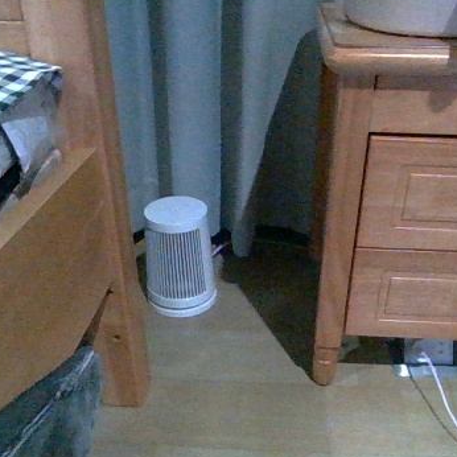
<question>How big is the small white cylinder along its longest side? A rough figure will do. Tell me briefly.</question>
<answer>close to 22 centimeters</answer>
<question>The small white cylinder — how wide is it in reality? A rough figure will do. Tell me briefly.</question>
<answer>Maybe 11 centimeters.</answer>
